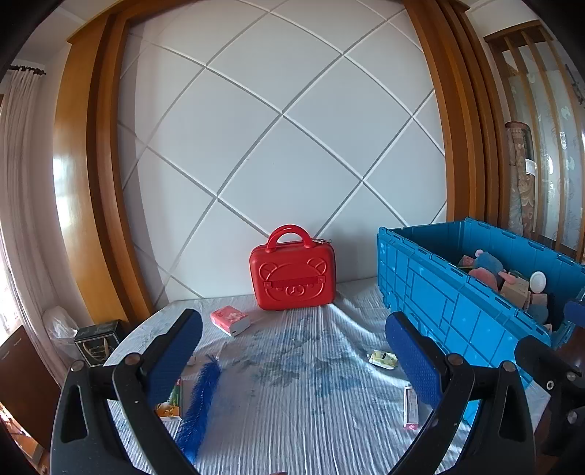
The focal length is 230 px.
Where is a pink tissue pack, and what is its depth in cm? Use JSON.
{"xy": [230, 320], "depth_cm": 69.0}
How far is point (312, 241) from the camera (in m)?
0.761
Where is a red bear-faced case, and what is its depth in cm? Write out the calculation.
Location: (293, 272)
Endpoints: (250, 271), (335, 262)
Size in the image = √((335 − 250)² + (271 − 262)²) = 85 px
Real size ≈ 29.2 cm
Depth = focal length × real size / size in the image = 230 × 29.2 / 85 = 79.0 cm
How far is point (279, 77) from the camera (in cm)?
71.6
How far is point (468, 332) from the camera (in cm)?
26.2
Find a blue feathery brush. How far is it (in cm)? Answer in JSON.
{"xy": [199, 398], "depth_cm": 40.9}
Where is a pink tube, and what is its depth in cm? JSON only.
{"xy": [410, 407], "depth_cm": 33.5}
